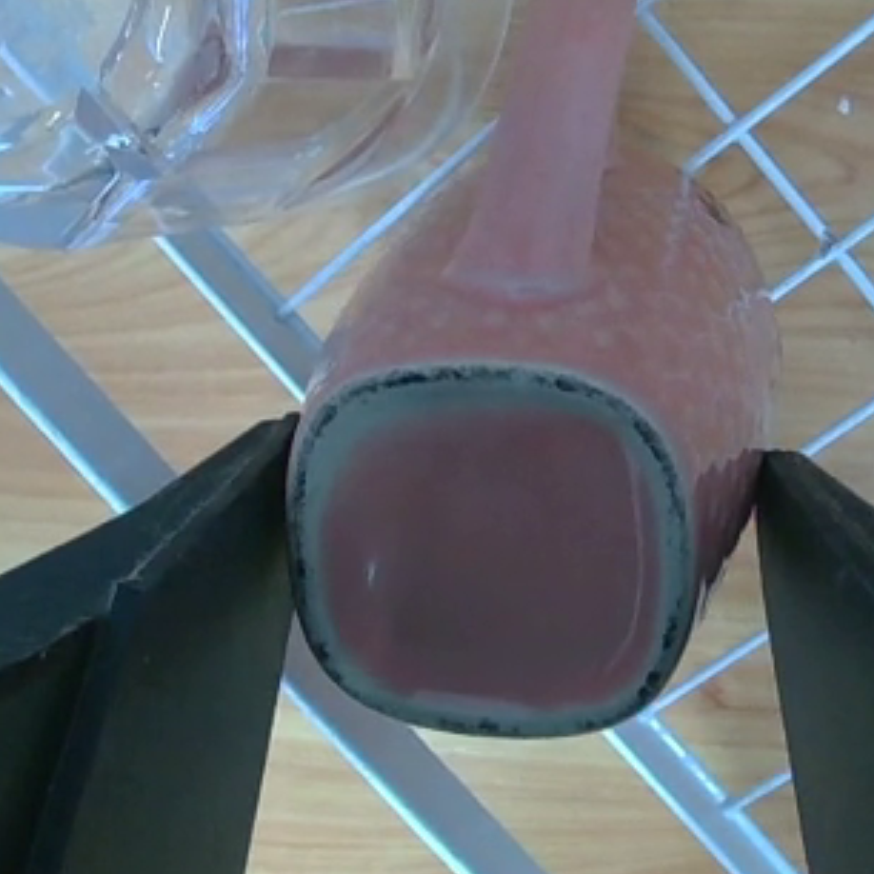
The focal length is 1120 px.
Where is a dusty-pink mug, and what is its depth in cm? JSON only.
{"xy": [524, 489], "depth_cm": 11.3}
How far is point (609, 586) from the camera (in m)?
0.114
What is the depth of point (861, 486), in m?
0.247
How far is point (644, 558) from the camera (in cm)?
11.3
